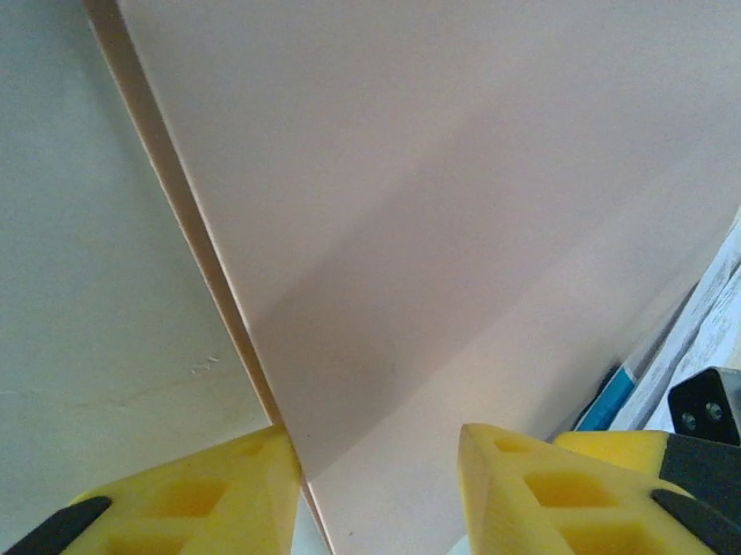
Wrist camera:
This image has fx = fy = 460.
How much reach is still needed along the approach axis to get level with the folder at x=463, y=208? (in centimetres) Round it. 5 centimetres.
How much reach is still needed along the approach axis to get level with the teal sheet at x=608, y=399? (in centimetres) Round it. 14 centimetres.
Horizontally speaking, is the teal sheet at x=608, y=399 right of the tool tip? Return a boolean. True
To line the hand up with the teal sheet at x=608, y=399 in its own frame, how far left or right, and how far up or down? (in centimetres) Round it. It's 14 centimetres right and 11 centimetres down.
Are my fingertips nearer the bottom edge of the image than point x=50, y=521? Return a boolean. False.
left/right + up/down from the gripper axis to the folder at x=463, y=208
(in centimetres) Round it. Go 2 centimetres right and 4 centimetres up.
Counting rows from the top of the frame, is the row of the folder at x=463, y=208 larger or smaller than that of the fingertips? The row number is smaller for the folder at x=463, y=208.
